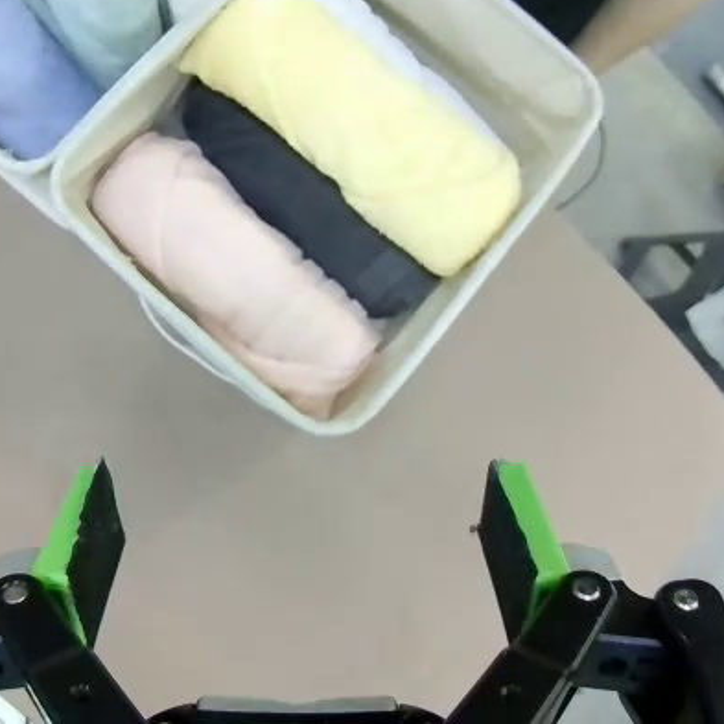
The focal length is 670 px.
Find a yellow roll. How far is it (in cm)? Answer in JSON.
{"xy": [406, 161], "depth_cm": 36.8}
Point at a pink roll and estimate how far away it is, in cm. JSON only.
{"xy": [268, 304], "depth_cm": 40.8}
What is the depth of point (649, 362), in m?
0.51
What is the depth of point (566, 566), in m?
0.10
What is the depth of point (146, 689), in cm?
44.9
